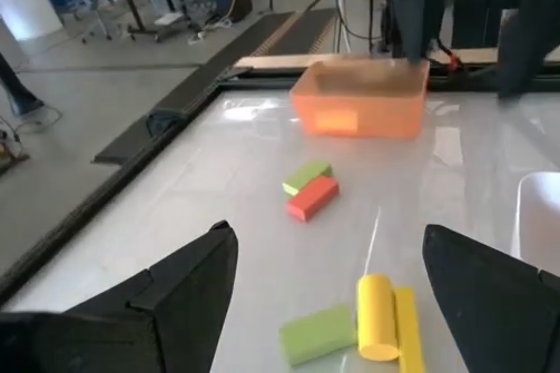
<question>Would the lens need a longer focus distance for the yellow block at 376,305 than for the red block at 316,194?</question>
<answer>No</answer>
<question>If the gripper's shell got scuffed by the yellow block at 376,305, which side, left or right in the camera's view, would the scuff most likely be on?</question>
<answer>Right</answer>
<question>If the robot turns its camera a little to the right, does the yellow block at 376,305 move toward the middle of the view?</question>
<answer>Yes</answer>
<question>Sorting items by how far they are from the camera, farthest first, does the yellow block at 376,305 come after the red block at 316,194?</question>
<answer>Yes</answer>
